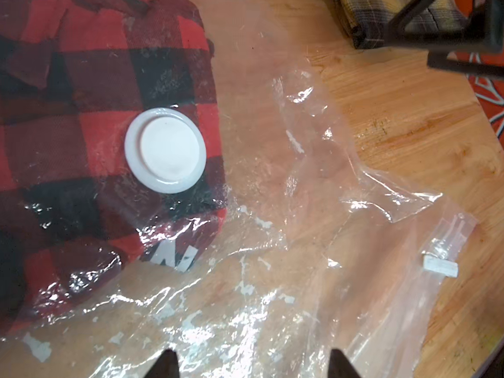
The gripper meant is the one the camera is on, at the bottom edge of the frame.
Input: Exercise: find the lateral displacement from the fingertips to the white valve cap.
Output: left by 5.3 cm
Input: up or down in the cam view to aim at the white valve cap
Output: up
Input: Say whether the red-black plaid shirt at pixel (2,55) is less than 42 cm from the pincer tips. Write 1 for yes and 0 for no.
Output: 1
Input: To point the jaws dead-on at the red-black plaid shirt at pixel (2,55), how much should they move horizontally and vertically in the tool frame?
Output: left by 13.1 cm and up by 8.3 cm
